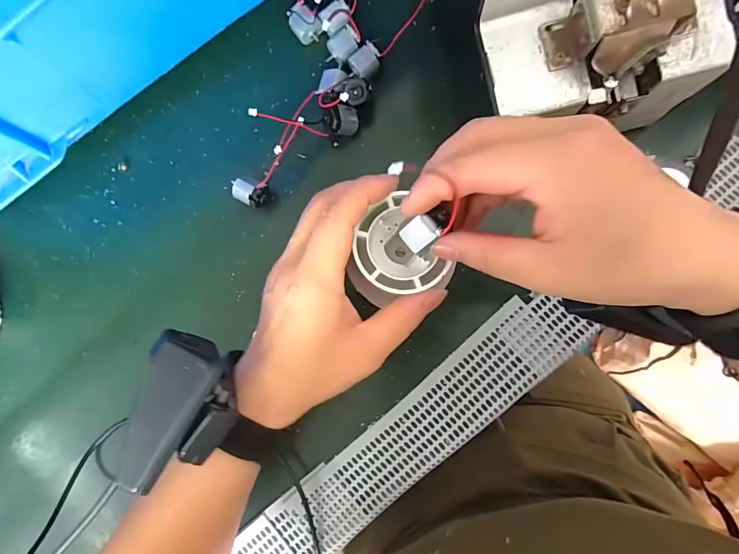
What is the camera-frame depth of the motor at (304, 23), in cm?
29.8
